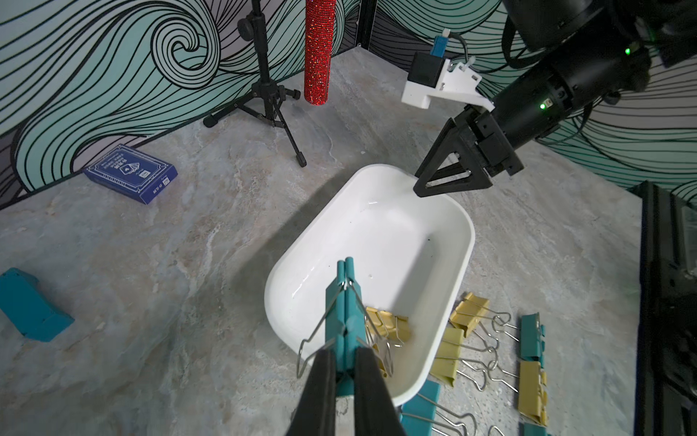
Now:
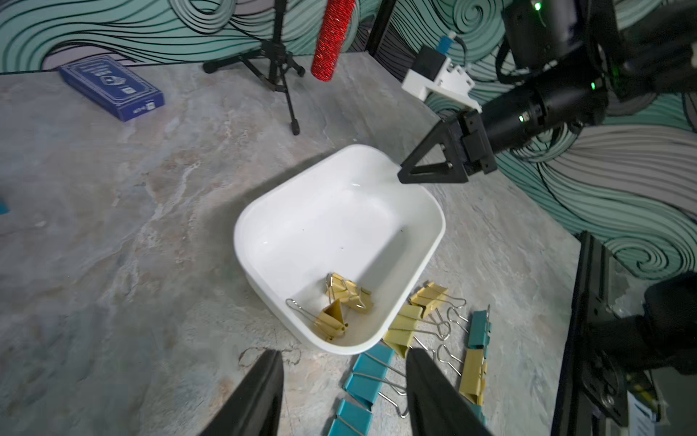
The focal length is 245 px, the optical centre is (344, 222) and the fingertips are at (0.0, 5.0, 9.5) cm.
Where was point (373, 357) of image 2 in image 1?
[420, 394]
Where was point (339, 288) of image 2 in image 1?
[375, 324]
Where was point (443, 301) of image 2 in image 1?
[485, 318]
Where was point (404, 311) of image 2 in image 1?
[445, 337]
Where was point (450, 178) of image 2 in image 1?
[472, 185]
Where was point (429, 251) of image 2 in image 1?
[463, 264]
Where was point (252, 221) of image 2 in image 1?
[280, 280]
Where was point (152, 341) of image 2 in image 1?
[211, 418]
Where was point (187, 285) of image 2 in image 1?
[231, 354]
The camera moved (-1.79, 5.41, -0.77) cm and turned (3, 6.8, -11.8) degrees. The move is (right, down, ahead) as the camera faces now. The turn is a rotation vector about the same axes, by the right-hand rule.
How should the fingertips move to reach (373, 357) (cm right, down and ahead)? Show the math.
Same point in image 1: (420, 394)
Lens distortion: small
Corrected for the turn = (420, 394) rotated by (-3, -6.8, 11.8) degrees = (353, 419)
Parallax in y = 419 - 357 = 62 px
Pixels from centre = 419 - 222 = 197 px
Depth = (focal length * move down - pixels from centre * move ahead) / parallax = (245 * 5.41 - 197 * (-0.77)) / 62 = (1325.45 - (-151.69)) / 62 = 1477.14 / 62 = 23.8 cm
Right of the camera: about 2.9 cm
Down from the camera: about 12.2 cm
From the fingertips = (right, down, depth) - fingertips = (2.9, 12.2, 23.8) - (0.0, 5.0, 9.5) = (2.9, 7.2, 14.3) cm
Would the fingertips close on that exact spot? no
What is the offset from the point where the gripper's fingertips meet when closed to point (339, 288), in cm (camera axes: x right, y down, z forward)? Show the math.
Same point in image 1: (375, 324)
Lens distortion: small
Corrected for the turn = (375, 324) rotated by (-3, -6.8, 11.8) degrees = (323, 340)
Parallax in y = 340 - 288 = 52 px
Pixels from centre = 340 - 222 = 118 px
Depth = (focal length * move down - pixels from centre * move ahead) / parallax = (245 * 5.41 - 118 * (-0.77)) / 52 = (1325.45 - (-90.86)) / 52 = 1416.31 / 52 = 27.2 cm
Right of the camera: about -0.5 cm
Down from the camera: about 6.9 cm
From the fingertips = (right, down, depth) - fingertips = (-0.5, 6.9, 27.2) - (0.0, 5.0, 9.5) = (-0.5, 1.9, 17.7) cm
Would the fingertips close on that exact spot? no
